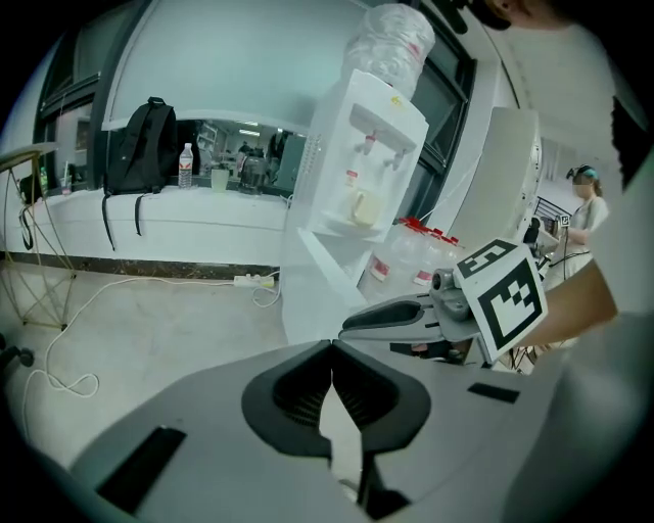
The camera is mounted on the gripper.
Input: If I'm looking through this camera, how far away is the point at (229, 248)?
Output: Its depth is about 60.5 cm.
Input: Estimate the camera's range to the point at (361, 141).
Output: The camera is 34.4 cm from the point at (361, 141).
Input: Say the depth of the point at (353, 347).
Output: Depth: 9.3 cm.
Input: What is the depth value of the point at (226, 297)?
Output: It's roughly 59.0 cm from the lens.
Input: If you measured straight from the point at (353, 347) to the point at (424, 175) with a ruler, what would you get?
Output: Roughly 180.3 cm in a straight line.
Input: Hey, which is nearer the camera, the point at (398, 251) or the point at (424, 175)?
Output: The point at (398, 251) is nearer the lens.
